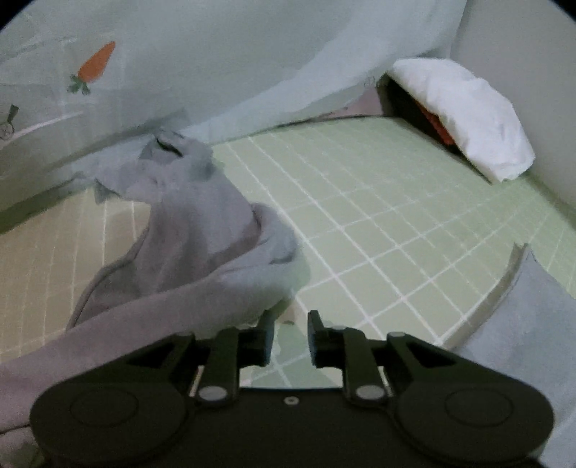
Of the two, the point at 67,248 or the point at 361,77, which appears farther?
the point at 361,77

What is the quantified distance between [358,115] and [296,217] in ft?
1.192

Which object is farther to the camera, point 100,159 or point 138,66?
point 100,159

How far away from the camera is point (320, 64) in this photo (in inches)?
13.66

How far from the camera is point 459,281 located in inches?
8.01

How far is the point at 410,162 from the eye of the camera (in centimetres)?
36.0

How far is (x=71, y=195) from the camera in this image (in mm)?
273

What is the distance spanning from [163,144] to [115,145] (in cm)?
7.0

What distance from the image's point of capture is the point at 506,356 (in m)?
0.150

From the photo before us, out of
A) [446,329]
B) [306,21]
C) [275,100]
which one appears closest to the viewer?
[446,329]

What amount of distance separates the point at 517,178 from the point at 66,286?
2.399 feet

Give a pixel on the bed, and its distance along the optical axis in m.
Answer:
(378, 216), 0.260 m

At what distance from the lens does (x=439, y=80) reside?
1.316 ft

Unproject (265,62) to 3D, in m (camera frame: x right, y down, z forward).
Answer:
(-0.041, -0.261, 0.304)

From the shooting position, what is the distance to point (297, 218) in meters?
0.250

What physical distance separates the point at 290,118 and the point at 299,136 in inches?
1.60

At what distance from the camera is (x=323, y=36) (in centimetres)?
30.8

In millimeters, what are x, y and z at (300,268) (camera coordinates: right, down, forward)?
(5, 14, 204)

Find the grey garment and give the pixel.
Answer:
(202, 230)
